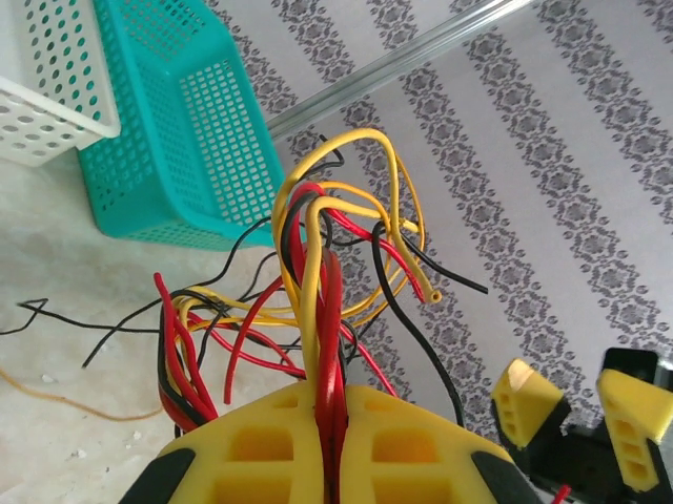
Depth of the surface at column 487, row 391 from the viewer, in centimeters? 68.3 centimeters or so.
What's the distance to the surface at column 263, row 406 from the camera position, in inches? The surface at column 263, row 406 sits about 3.2 inches away.
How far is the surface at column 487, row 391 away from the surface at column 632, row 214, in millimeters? It's about 365 millimeters.
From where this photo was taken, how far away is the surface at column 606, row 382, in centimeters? Estimated at 23.8 centimeters.
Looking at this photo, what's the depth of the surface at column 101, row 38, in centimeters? 33.5 centimeters or so.
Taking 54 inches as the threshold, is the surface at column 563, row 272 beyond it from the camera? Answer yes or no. no
